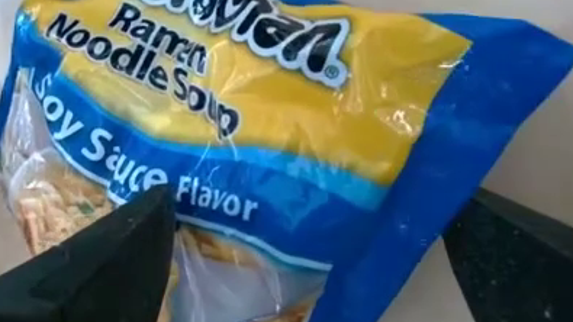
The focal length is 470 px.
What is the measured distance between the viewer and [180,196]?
0.10 metres

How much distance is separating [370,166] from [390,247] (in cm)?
1.7

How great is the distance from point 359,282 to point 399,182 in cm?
2.3

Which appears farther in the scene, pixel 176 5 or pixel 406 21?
pixel 176 5

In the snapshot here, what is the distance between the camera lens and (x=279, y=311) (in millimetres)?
102

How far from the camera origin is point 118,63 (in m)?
0.12

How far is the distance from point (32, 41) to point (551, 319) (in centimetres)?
13.5

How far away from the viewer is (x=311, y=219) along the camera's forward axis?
0.312ft

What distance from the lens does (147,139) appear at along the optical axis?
0.359 ft

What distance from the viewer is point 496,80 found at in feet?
0.29

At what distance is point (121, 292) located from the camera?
75 millimetres

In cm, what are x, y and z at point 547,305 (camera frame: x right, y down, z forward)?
(3.9, 2.1, 7.4)

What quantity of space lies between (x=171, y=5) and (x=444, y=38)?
2.55 inches

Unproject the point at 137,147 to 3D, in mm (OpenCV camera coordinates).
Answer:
(-36, -3, 110)

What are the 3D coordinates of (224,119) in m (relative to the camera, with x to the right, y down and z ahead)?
(-0.014, -0.009, 0.102)

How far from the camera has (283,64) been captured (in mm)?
98

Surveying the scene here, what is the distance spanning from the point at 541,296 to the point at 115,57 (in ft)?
0.34

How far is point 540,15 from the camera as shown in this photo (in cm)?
10.6

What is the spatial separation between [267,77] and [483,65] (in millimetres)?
42
